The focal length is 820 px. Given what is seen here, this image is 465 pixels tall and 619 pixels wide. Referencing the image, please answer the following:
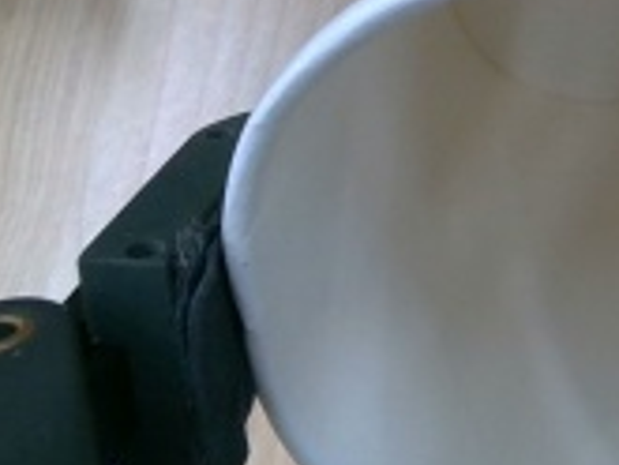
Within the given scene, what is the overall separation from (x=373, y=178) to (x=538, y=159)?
4.2cm

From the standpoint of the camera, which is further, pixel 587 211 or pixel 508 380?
pixel 587 211

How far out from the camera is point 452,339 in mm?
96

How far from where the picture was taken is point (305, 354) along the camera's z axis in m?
0.084

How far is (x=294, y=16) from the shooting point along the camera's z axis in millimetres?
198

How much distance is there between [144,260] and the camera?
0.071 meters

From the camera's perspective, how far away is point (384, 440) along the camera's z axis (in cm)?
8.6

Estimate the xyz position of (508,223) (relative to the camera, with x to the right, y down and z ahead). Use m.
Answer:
(0.029, -0.001, 0.115)

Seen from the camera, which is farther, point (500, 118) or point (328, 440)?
point (500, 118)

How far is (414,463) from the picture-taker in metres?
0.086

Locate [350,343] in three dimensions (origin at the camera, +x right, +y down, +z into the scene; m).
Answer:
(0.005, 0.012, 0.090)

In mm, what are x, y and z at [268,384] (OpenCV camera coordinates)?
(-3, 14, 81)

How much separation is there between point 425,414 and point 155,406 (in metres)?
0.029

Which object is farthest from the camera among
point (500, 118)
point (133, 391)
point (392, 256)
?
point (500, 118)

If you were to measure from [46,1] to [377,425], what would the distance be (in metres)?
0.154

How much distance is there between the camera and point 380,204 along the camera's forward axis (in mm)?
99

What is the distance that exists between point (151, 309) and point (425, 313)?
1.43 inches

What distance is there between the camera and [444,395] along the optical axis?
92mm

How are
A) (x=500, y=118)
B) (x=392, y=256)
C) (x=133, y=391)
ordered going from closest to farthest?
(x=133, y=391), (x=392, y=256), (x=500, y=118)

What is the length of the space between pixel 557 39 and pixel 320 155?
0.212 ft

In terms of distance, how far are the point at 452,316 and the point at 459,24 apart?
58mm

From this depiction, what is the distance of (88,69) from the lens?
0.201m

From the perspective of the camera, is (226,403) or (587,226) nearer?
(226,403)
